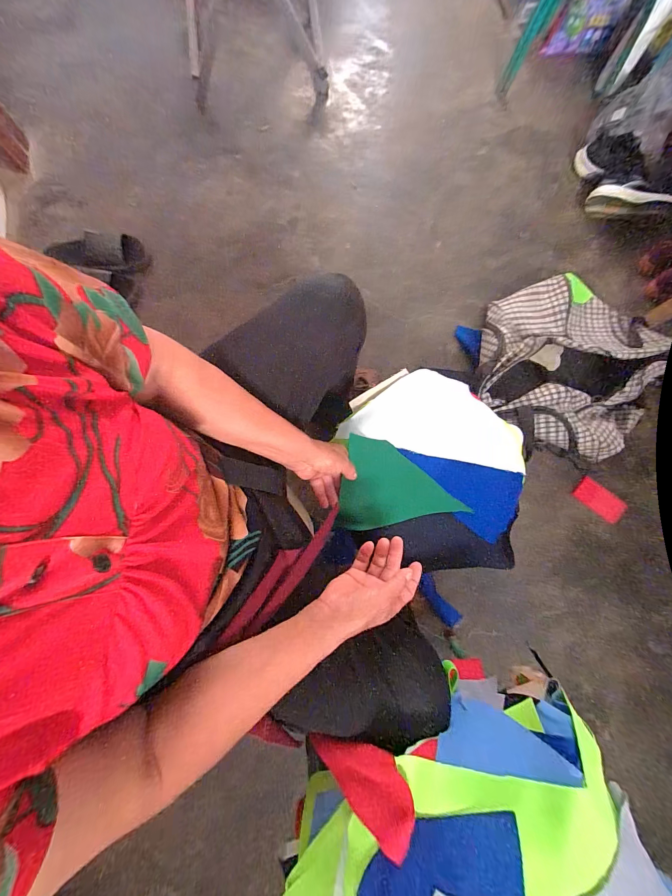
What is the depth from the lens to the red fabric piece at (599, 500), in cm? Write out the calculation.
Opposite edges: (577, 484), (622, 517)
True size across the line of sight ~ 15.2 cm
Size in pixels = sqrt((622 - 577)**2 + (517 - 484)**2) = 56 px
Focal length ~ 330 px
Distance from the camera = focal length * true size / size in pixels = 330 * 15.2 / 56 = 89.6 cm
